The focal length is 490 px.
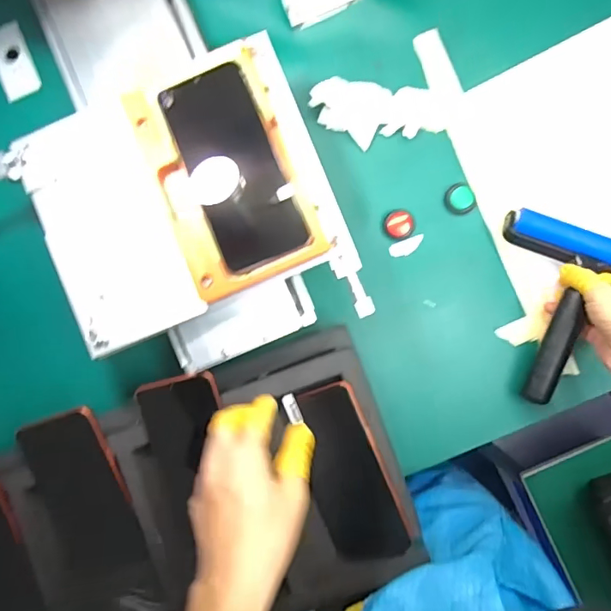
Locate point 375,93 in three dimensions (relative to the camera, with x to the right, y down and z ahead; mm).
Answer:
(72, -217, 499)

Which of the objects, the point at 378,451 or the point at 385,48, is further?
the point at 385,48

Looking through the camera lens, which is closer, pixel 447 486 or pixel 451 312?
pixel 451 312

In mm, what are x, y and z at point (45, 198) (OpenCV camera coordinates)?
(-223, -92, 416)

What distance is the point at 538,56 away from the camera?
50.6 centimetres

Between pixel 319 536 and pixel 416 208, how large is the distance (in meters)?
0.344

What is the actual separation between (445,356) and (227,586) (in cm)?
31.7

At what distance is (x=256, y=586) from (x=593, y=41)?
1.922 ft

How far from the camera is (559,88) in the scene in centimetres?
51.1

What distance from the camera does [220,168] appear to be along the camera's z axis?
0.646m

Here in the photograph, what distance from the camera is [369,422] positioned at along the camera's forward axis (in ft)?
1.498

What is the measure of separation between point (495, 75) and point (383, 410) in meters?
0.374

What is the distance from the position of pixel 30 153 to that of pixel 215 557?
1.175ft

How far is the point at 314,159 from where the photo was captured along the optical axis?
0.402 m

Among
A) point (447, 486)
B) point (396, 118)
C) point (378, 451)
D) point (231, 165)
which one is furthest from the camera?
point (231, 165)

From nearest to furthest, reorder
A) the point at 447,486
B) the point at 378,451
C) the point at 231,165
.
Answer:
the point at 378,451 → the point at 447,486 → the point at 231,165

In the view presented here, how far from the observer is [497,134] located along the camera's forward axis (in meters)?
0.519

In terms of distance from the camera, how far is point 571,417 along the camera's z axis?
2.820ft

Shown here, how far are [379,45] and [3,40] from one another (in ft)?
1.325

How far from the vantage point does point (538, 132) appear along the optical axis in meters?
0.521

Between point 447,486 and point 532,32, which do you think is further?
point 447,486

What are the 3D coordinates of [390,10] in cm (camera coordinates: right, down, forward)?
(8.7, -30.3, 50.0)

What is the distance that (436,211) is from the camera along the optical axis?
0.510 meters
